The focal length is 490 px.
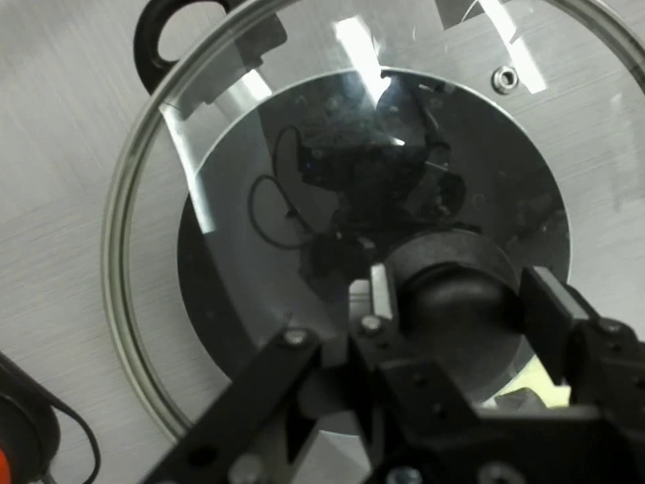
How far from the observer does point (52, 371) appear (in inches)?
18.23

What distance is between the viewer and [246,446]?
8.7 centimetres

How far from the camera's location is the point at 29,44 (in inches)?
14.92

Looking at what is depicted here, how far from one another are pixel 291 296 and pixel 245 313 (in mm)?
21

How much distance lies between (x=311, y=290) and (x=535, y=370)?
4.06 inches

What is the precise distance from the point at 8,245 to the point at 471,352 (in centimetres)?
41.1

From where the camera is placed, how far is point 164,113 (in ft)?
0.652

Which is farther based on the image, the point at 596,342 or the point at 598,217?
the point at 598,217

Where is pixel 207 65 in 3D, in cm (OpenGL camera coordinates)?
(-4.4, 6.8, -19.5)

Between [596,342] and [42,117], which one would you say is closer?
[596,342]

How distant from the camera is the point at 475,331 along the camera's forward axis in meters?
0.152

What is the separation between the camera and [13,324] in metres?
0.452

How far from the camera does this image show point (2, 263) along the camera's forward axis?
43.5 cm

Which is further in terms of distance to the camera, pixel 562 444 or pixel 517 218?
pixel 517 218

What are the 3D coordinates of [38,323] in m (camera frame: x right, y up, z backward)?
(-0.243, -0.070, -0.449)

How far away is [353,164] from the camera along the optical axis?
0.200 m

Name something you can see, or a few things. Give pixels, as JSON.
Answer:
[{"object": "small metal ring", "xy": [504, 79]}]

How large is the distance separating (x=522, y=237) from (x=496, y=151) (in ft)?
0.126
